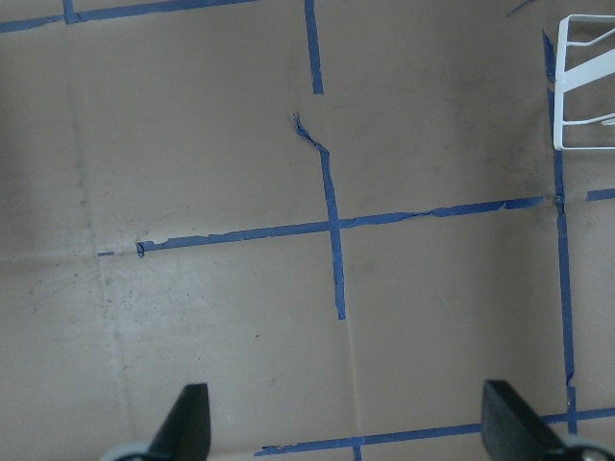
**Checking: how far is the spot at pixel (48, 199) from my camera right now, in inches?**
18.2 inches

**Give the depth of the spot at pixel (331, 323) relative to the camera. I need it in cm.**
47.3 centimetres

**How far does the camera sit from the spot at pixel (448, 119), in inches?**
17.9 inches

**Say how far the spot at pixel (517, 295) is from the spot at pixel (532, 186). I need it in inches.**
4.5 inches

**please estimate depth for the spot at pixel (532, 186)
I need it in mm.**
462 millimetres

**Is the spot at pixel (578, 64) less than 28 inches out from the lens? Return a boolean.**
True

